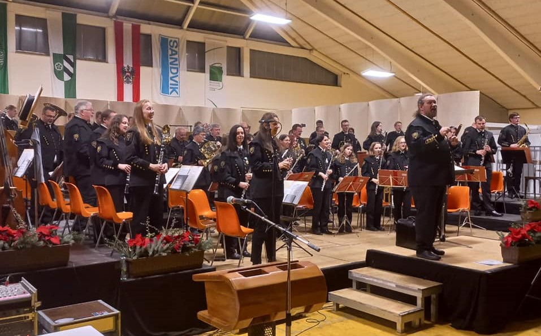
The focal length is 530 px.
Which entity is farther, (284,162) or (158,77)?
(158,77)

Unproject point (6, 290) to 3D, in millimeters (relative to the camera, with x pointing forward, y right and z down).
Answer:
(3193, -1606, 746)

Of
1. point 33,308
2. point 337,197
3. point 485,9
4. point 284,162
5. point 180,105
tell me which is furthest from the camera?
point 180,105

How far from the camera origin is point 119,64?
1512cm

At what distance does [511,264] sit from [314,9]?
10513 mm

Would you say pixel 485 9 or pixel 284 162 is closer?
pixel 284 162

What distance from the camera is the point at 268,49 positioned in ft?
59.9

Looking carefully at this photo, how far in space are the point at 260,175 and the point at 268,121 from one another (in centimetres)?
58

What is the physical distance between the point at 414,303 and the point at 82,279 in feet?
10.2

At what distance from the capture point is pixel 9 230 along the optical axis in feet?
13.3

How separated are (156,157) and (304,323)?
7.39ft

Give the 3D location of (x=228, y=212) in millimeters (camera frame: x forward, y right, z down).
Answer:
(5672, -452, 482)

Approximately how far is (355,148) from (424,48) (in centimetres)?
483

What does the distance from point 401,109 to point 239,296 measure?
1276 centimetres

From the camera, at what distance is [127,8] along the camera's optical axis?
15.2 m

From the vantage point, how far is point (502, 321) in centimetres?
471

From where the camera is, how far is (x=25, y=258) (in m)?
3.97

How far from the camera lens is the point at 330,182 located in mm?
8953

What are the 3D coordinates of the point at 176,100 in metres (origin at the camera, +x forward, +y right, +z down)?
(16.14, -2.88, -2.09)

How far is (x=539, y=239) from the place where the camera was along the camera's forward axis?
17.0 feet

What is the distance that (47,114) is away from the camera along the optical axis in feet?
24.1

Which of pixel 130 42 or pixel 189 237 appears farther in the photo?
pixel 130 42

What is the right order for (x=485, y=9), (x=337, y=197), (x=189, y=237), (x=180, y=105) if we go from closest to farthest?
1. (x=189, y=237)
2. (x=337, y=197)
3. (x=485, y=9)
4. (x=180, y=105)
